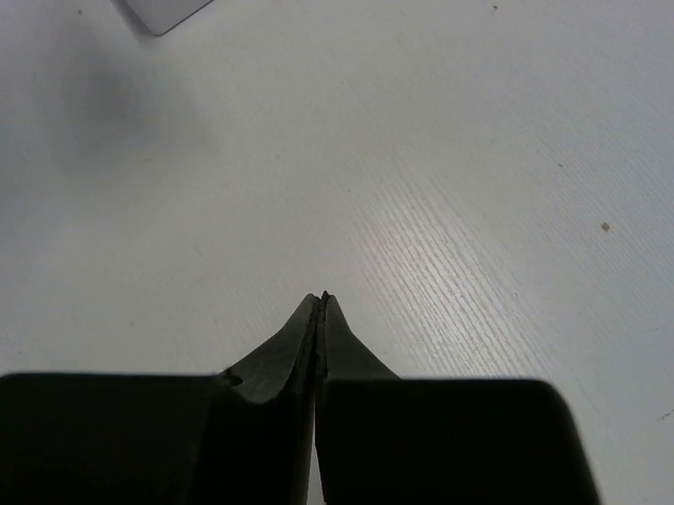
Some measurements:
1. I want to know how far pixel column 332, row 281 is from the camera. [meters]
The depth of pixel column 332, row 281 is 0.319 m.
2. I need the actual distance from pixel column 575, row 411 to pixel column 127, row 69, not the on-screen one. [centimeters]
The actual distance between pixel column 575, row 411 and pixel column 127, row 69 is close to 47.6 cm.
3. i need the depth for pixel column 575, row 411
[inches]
The distance from the camera to pixel column 575, row 411 is 10.7 in.
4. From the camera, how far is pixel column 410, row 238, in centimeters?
In this image, the depth of pixel column 410, row 238 is roughly 31.8 cm.
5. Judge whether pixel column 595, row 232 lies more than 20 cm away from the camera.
yes
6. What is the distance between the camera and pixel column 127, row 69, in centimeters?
Pixel column 127, row 69 is at a depth of 40.5 cm.
